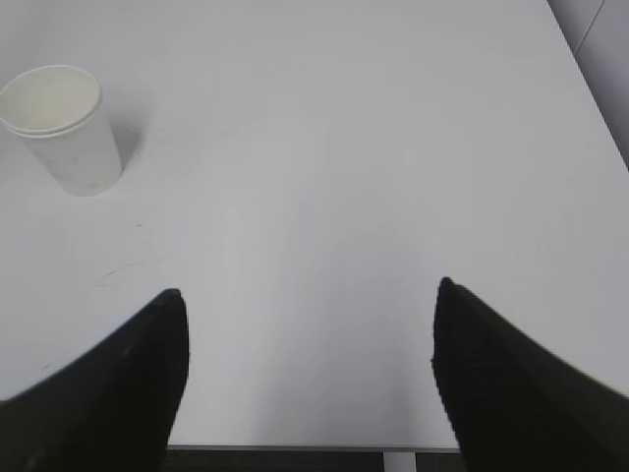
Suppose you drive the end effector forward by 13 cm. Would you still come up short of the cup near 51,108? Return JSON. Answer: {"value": true}
